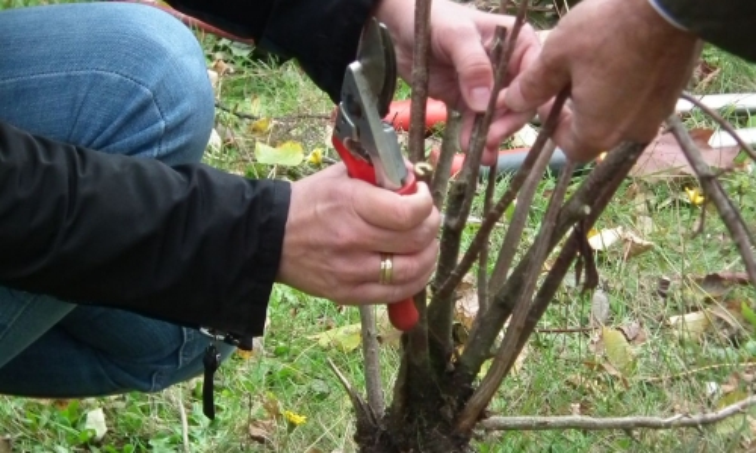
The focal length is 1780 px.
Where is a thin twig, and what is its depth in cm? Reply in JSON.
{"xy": [520, 305], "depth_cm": 121.3}
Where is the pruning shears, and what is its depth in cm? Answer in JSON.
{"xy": [374, 133], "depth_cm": 105.9}
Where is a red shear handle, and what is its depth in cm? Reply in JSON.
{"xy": [368, 174], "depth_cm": 108.5}
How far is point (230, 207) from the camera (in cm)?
110.8
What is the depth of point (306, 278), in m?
1.12
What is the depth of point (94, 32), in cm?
132.1
